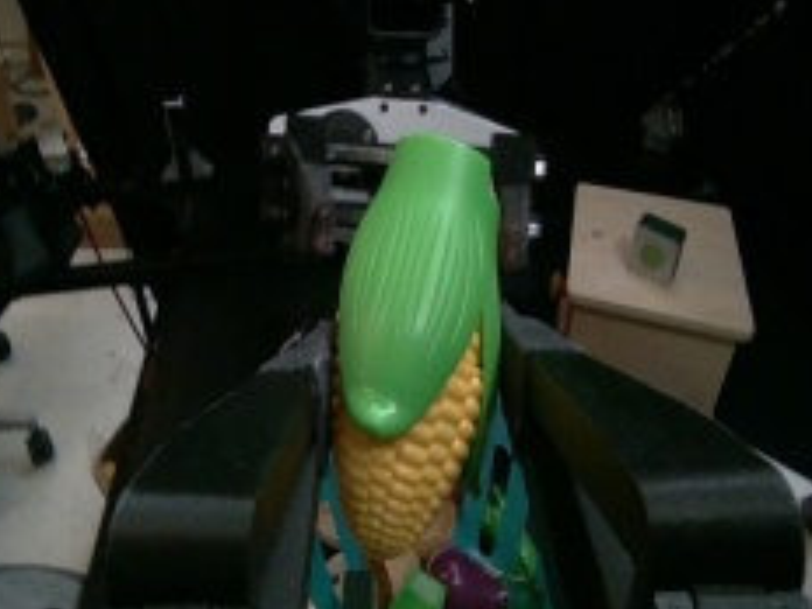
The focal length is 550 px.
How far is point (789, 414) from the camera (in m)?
0.52
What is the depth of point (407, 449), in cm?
11.7
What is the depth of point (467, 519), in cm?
41.0
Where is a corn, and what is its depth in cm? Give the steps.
Position in the image: (390, 488)
Opposite edges: (339, 455), (471, 442)
Span in the image = √((471 - 339)² + (455 - 442)²) = 133 px
True span ≈ 2.9 cm
Distance = focal length · true span / span in the image = 550 · 2.9 / 133 = 12.0 cm
